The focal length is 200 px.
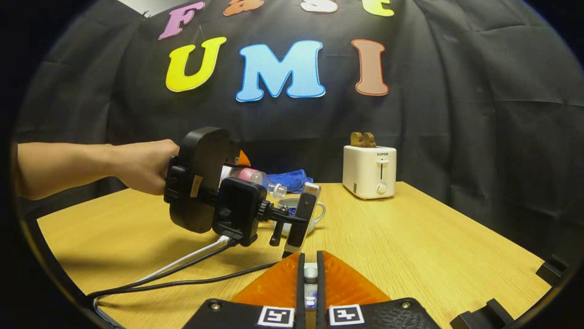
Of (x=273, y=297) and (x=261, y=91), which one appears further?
(x=261, y=91)

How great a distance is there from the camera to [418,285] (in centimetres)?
17.1

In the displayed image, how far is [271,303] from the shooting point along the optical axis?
0.077 m

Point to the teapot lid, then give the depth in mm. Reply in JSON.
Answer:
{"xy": [310, 273], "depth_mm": 110}

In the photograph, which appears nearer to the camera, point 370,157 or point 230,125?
point 370,157

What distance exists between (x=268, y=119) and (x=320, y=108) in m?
0.206

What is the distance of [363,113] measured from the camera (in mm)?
734

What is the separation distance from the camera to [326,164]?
0.769 metres

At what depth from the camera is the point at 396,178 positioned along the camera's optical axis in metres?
0.766

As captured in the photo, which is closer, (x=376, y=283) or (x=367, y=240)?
(x=376, y=283)

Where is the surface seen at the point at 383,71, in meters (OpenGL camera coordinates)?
(0.378, 0.451, -0.703)

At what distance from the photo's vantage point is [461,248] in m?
0.219

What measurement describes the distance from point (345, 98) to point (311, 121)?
0.174 meters

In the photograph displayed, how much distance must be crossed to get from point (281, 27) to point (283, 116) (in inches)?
18.93

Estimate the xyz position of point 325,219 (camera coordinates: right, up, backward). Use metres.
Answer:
(0.074, -0.139, -0.424)

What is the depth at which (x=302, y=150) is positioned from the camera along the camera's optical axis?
76.5cm

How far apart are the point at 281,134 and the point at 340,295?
711 millimetres

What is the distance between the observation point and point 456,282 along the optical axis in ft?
0.485
